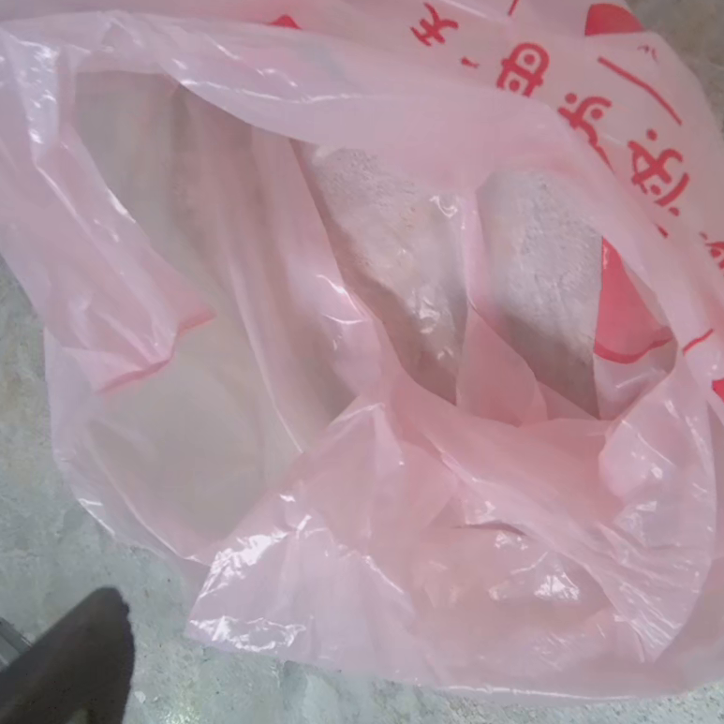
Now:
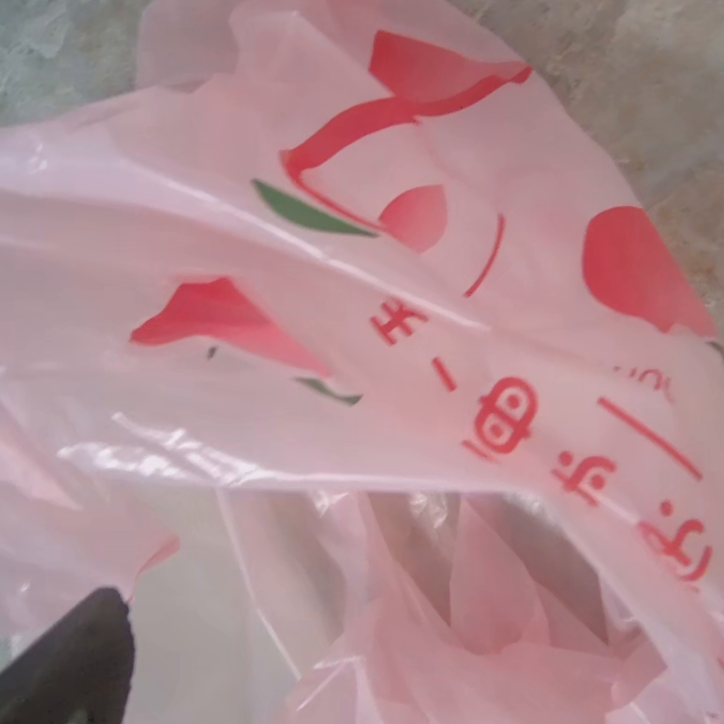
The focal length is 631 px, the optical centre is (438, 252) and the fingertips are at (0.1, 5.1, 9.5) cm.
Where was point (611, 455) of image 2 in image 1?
[608, 96]
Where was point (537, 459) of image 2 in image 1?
[548, 99]
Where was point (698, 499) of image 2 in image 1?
[677, 138]
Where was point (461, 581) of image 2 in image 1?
[466, 379]
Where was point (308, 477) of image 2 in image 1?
[368, 99]
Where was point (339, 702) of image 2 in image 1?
[358, 443]
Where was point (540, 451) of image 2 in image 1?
[551, 94]
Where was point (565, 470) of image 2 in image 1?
[570, 107]
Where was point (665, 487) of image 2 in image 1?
[651, 121]
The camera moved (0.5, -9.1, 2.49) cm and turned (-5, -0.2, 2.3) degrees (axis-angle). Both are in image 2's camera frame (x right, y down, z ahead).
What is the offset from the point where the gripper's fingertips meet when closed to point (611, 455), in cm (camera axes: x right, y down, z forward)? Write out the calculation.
Same point in image 1: (608, 96)
Lens distortion: small
Without the rotation = (608, 96) rotated by (5, 0.2, -2.3) degrees = (607, 29)
Parallax in y = 29 - 455 = -426 px
Pixels from centre = 29 - 252 = -223 px
Depth = (focal length * move down - pixels from centre * move ahead) / parallax = (631 * (-9.1) - (-223) * 2.49) / (-426) = (-5742.1 - (-555.27)) / (-426) = -5186.83 / (-426) = 12.2 cm
Right of the camera ~ 3.4 cm
Down from the camera ~ 3.7 cm
From the fingertips = (right, down, depth) - fingertips = (3.4, 3.7, 12.2) - (0.1, 5.1, 9.5) = (3.3, -1.4, 2.7) cm
Between the fingers? no
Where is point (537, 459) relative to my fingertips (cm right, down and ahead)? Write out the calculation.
Same point in image 1: (548, 99)
Lens distortion: small
Without the rotation = (548, 99) rotated by (5, 0.2, -2.3) degrees = (546, 35)
Parallax in y = 35 - 459 = -424 px
Pixels from centre = 35 - 252 = -217 px
Depth = (focal length * move down - pixels from centre * move ahead) / parallax = (631 * (-9.1) - (-217) * 2.49) / (-424) = (-5742.1 - (-540.33)) / (-424) = -5201.77 / (-424) = 12.3 cm
Right of the camera ~ 1.9 cm
Down from the camera ~ 3.8 cm
From the fingertips = (right, down, depth) - fingertips = (1.9, 3.8, 12.3) - (0.1, 5.1, 9.5) = (1.8, -1.3, 2.8) cm
Between the fingers? no
